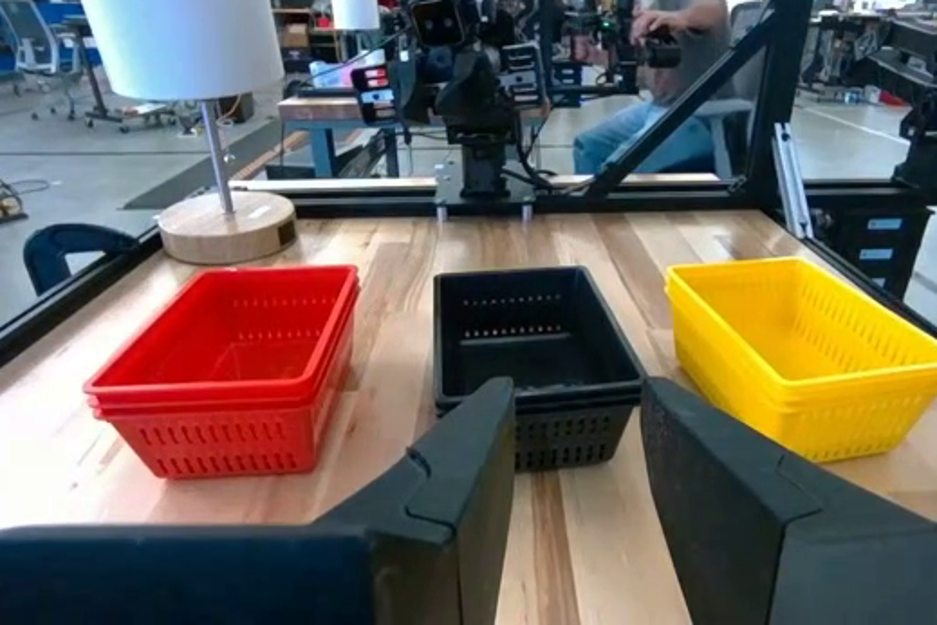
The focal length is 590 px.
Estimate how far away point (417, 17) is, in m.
0.53
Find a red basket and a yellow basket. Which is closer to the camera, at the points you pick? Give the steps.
Red basket: at (213, 392), depth ≈ 30.5 cm
Yellow basket: at (779, 344), depth ≈ 47.0 cm
Compare the depths: 30.5 < 47.0
Answer: red basket
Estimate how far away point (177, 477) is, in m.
0.34
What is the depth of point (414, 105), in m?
0.58
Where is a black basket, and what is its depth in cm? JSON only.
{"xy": [526, 327], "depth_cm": 47.8}
